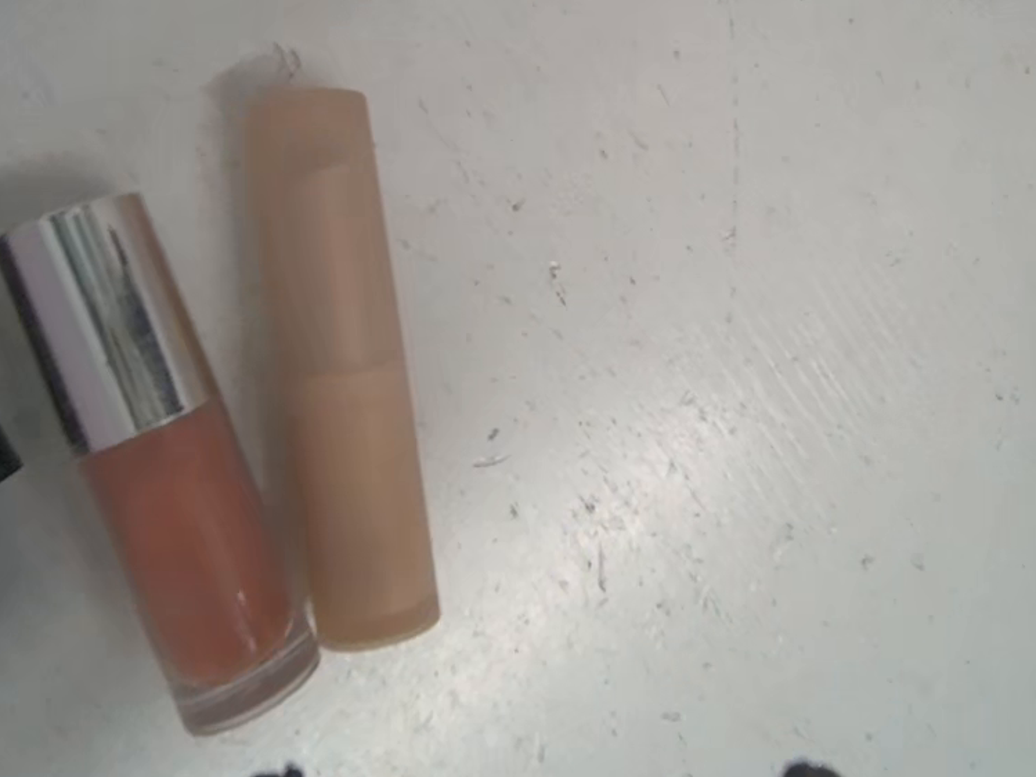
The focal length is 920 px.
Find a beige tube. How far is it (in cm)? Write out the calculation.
Pixel: (347, 409)
Endpoints: (278, 373), (402, 357)
Size in the image = sqrt((402 - 278)^2 + (373 - 357)^2) = 125 px
Real size ≈ 2.1 cm
Depth = focal length * real size / size in the image = 920 * 2.1 / 125 = 15.5 cm
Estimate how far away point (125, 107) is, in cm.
15.5
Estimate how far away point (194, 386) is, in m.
0.142
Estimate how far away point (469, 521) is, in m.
0.175
